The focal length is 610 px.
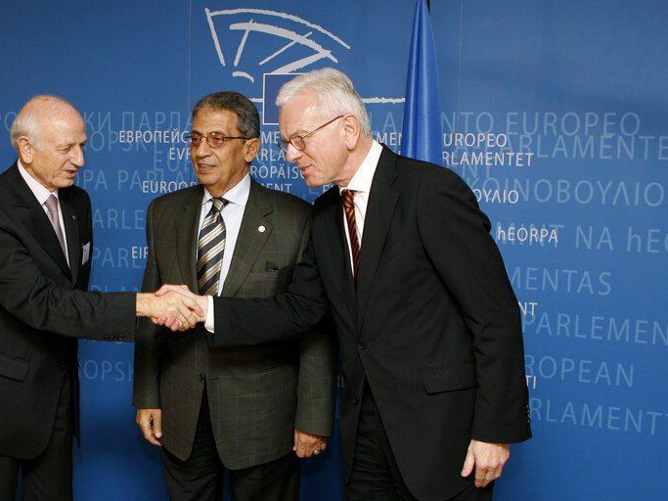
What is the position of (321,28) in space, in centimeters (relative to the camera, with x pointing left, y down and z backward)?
(6, -104, -285)

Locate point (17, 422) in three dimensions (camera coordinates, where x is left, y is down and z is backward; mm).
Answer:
(1085, 587, -2055)

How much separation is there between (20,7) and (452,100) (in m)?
2.34

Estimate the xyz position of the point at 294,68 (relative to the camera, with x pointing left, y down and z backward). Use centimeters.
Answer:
(19, -86, -288)

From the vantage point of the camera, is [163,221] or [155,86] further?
[155,86]

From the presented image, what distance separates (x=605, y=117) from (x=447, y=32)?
2.54 ft

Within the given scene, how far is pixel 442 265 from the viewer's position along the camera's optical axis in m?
1.61

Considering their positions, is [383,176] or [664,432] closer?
[383,176]

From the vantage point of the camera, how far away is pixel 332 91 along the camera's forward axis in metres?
1.79

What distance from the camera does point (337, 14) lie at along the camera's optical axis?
111 inches

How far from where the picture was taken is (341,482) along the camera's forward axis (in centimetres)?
297

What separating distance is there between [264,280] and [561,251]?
1349 millimetres

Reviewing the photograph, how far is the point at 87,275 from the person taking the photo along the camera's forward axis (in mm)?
2437

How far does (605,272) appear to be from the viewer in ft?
8.58

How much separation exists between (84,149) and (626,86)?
2.60 meters

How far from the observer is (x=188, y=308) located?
1.97 m

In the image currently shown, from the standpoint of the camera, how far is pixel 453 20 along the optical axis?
272cm

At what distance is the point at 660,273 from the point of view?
256 cm

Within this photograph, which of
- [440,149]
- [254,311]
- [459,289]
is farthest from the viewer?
[440,149]

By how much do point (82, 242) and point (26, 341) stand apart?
46cm

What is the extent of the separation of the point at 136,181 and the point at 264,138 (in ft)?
2.38

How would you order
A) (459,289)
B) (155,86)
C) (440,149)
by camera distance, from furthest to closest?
1. (155,86)
2. (440,149)
3. (459,289)

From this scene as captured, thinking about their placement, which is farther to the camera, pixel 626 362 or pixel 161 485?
pixel 161 485
